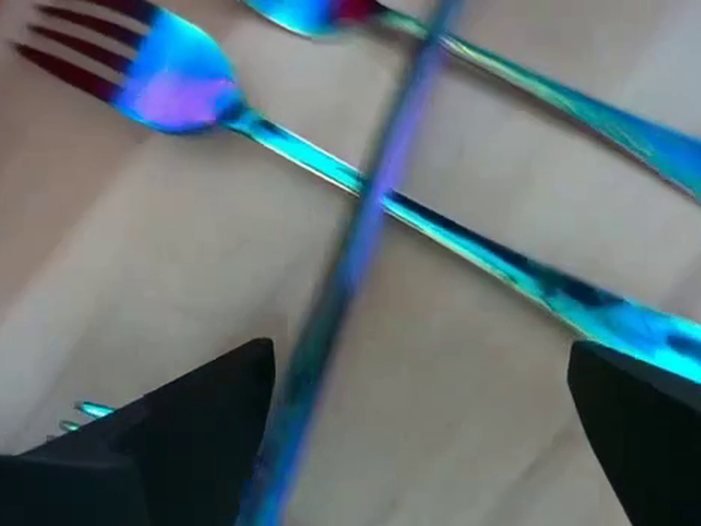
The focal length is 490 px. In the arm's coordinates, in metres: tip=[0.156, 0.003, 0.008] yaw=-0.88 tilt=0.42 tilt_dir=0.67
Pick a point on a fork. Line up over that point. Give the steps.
Fork: at (180, 92)
Spot straight below the gripper: (402, 352)
Offset right in the image ≈ -0.054 m
Offset up in the image ≈ 0.064 m
Image right, in the arm's axes = (cos(yaw), sin(yaw)) = (cos(-0.88), sin(-0.88)) = (0.637, -0.771)
Image up, in the arm's axes = (-sin(yaw), cos(yaw)) = (0.771, 0.637)
Move = offset right × image right + offset up × image up = -0.054 × (0.637, -0.771) + 0.064 × (0.771, 0.637) = (0.015, 0.082) m
Target = tip + move = (0.156, 0.003) + (0.015, 0.082) = (0.171, 0.085) m
Distance to move = √(0.015² + 0.082²) = 0.083 m
Lined up before moving (within 0.02 m)? 0.083 ≥ 0.02, so no
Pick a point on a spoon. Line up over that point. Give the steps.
Spoon: at (584, 111)
Spot straight below the gripper: (402, 352)
Offset right in the image ≈ 0.046 m
Offset up in the image ≈ 0.062 m
Image right, in the arm's axes = (cos(yaw), sin(yaw)) = (cos(-0.88), sin(-0.88)) = (0.637, -0.771)
Image up, in the arm's axes = (-sin(yaw), cos(yaw)) = (0.771, 0.637)
Move = offset right × image right + offset up × image up = 0.046 × (0.637, -0.771) + 0.062 × (0.771, 0.637) = (0.077, 0.004) m
Target = tip + move = (0.156, 0.003) + (0.077, 0.004) = (0.233, 0.007) m
Distance to move = √(0.077² + 0.004²) = 0.077 m
Lined up before moving (within 0.02 m)? 0.077 ≥ 0.02, so no
